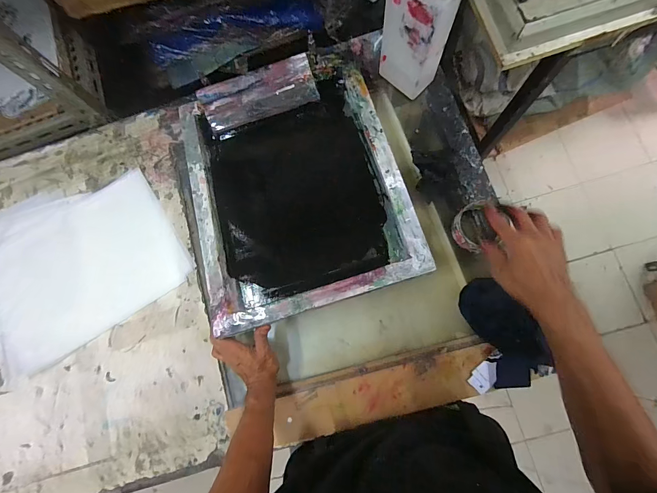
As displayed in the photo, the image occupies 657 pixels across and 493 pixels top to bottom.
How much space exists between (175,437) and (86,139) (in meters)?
0.63

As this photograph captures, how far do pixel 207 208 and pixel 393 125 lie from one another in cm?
40.3

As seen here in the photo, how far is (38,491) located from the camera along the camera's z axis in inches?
21.44

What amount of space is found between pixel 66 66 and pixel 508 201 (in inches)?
59.70

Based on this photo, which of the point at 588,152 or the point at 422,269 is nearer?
the point at 422,269

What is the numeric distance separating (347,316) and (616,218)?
1.32 meters

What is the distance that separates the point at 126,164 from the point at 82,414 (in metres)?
0.48

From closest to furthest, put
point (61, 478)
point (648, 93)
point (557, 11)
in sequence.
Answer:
1. point (61, 478)
2. point (557, 11)
3. point (648, 93)

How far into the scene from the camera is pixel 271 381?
0.49m

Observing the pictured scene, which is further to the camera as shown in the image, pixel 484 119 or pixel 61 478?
pixel 484 119

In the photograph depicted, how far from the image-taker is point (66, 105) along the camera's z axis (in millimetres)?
618

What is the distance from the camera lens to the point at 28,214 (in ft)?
2.07

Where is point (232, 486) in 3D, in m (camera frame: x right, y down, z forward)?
(-0.112, 0.280, 0.360)

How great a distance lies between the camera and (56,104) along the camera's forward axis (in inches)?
24.05

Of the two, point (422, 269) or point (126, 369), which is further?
point (126, 369)

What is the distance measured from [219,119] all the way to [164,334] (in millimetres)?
420

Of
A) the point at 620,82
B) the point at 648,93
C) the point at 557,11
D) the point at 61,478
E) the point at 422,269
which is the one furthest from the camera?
the point at 648,93

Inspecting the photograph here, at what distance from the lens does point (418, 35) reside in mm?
471

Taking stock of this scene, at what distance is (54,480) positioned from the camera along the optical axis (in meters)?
0.55

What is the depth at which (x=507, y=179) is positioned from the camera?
1.33 meters

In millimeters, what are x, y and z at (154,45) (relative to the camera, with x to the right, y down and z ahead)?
(-435, -502, 771)

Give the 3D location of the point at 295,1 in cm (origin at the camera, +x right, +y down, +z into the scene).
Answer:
(-8.3, -61.1, 77.0)

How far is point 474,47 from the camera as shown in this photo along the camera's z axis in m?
1.06
